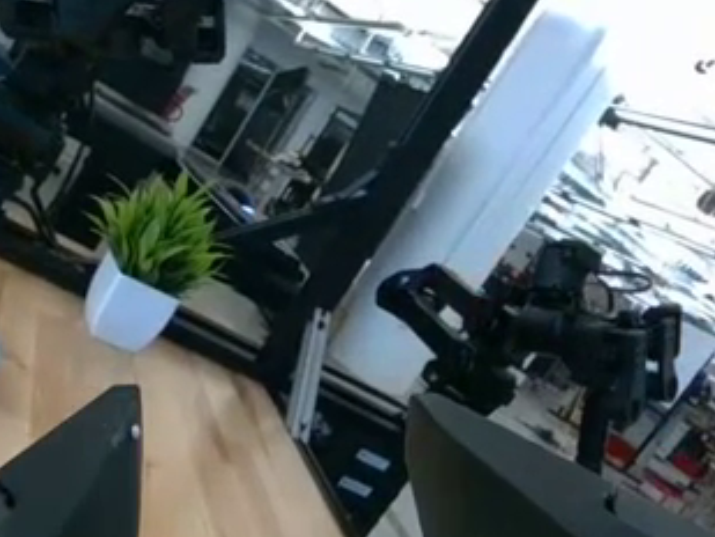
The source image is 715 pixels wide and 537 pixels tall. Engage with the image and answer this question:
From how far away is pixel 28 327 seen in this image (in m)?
0.55

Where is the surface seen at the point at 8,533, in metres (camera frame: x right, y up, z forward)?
(-0.029, -0.022, 0.058)

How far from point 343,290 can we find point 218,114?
11.357 feet

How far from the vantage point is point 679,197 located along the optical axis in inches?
164.52

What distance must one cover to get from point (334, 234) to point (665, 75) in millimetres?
3890

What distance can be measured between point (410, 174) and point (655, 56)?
385.5 centimetres

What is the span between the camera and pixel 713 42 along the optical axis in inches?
161.54

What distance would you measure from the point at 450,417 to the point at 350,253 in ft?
2.26

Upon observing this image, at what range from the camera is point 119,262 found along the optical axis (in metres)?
0.62

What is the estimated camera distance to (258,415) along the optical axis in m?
0.67

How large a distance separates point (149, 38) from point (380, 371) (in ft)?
1.55

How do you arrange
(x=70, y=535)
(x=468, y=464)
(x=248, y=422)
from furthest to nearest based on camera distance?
1. (x=248, y=422)
2. (x=468, y=464)
3. (x=70, y=535)

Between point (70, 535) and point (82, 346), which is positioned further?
point (82, 346)

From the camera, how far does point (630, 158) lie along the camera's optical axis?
13.999 ft

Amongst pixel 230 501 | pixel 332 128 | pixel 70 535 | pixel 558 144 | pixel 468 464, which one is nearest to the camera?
pixel 70 535

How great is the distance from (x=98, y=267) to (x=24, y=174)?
10.8 cm

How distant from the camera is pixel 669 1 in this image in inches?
160.15

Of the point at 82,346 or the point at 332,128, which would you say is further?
the point at 332,128

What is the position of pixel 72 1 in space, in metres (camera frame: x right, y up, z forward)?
(-0.202, 0.192, 0.512)

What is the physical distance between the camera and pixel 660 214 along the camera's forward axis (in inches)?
165.31

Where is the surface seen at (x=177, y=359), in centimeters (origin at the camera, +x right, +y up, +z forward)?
(-16.7, -8.4, 67.5)

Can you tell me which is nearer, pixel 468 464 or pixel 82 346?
pixel 468 464

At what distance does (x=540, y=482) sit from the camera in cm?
8.1
